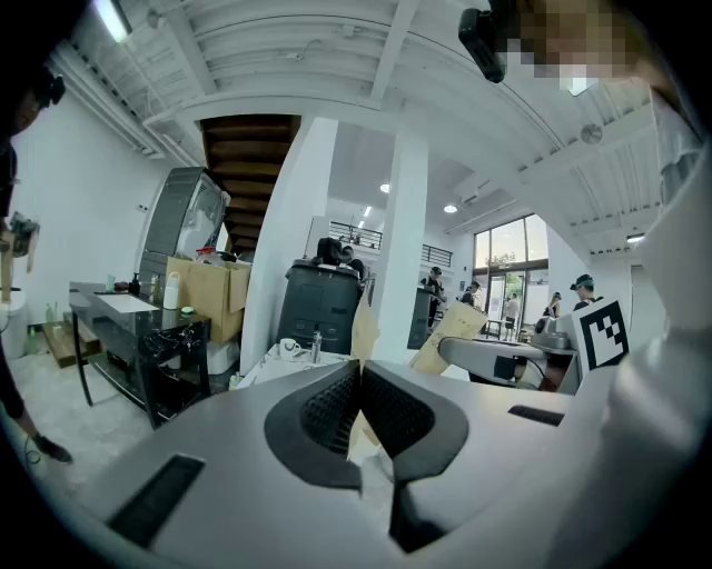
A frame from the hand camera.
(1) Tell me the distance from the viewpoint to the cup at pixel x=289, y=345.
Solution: Around 0.765 m.
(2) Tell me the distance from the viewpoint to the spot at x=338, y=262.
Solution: Around 1.318 m.
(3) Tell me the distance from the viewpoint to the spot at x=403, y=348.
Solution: Around 0.949 m.
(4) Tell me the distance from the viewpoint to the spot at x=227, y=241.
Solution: Around 2.589 m.
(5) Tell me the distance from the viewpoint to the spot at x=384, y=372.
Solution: Around 0.091 m.
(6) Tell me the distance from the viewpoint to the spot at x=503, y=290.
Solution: Around 4.952 m.
